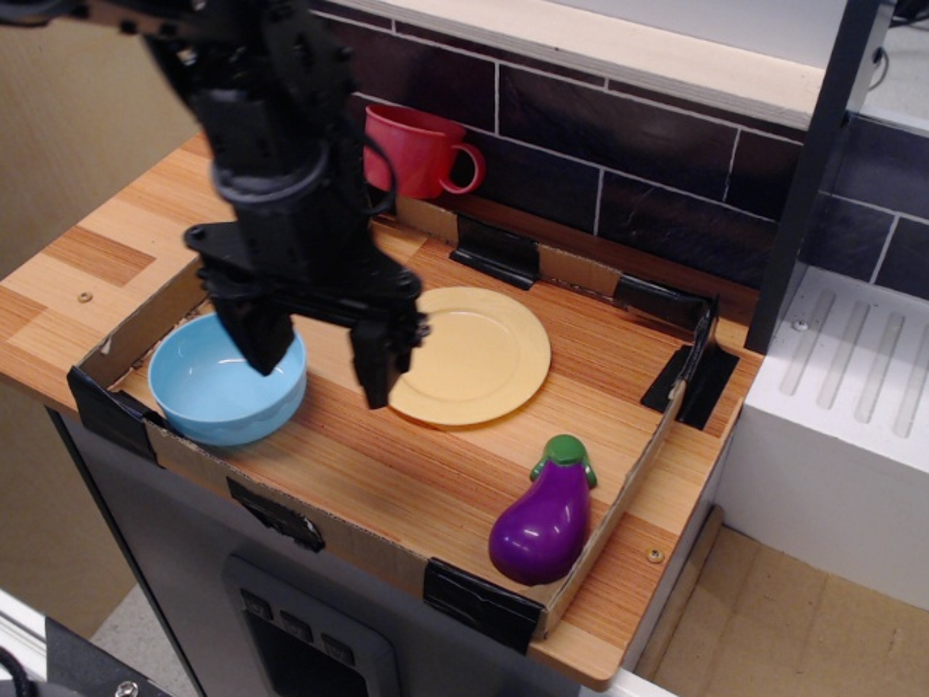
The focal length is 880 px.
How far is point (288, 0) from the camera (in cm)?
24.4
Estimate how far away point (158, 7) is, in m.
0.208
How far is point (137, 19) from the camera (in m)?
0.212
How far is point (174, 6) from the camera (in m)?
0.218
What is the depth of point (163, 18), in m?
0.209
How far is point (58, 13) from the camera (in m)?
0.181
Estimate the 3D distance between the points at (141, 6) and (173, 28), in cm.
1.7
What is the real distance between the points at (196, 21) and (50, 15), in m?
0.040
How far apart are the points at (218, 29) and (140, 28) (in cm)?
2.5
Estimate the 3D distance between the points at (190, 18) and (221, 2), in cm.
1.2
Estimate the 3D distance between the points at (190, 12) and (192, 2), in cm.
0.3
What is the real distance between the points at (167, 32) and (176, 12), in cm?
2.5
